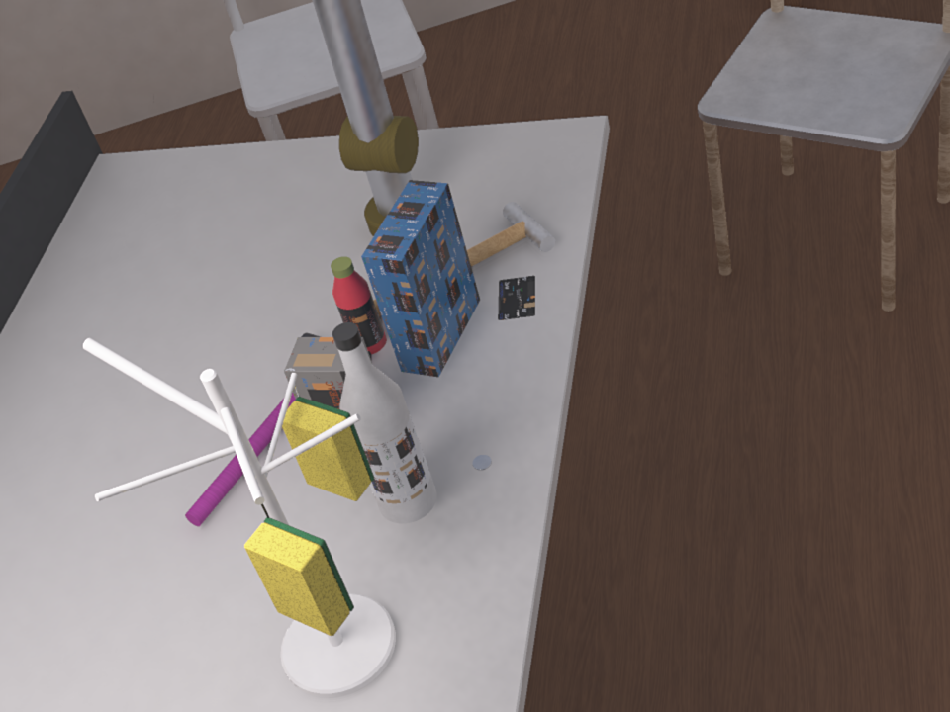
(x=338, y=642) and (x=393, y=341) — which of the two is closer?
(x=338, y=642)

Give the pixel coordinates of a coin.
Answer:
[482, 462]

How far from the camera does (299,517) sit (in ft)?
5.90

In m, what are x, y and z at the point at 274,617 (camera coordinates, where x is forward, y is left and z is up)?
(1.693, 0.242, -0.316)

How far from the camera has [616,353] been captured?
3.11 meters

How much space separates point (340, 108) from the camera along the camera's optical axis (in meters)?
4.05

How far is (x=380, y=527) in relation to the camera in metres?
1.76

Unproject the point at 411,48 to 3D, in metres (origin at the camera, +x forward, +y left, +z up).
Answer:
(3.318, 0.151, 0.727)

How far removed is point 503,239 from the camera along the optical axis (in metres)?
2.08

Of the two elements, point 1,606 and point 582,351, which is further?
point 582,351

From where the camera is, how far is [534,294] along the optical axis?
200.9cm

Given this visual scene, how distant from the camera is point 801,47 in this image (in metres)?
3.00

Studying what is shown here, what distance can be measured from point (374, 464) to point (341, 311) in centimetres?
32.9

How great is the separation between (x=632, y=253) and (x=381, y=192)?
132.8 centimetres

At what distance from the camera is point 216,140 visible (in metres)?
4.06

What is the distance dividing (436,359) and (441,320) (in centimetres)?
5.3

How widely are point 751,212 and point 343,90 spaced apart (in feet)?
5.26

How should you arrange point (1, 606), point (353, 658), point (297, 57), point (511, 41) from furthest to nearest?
1. point (511, 41)
2. point (297, 57)
3. point (1, 606)
4. point (353, 658)

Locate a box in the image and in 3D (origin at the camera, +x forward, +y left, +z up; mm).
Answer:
[422,277], at (1841, 70, 103)
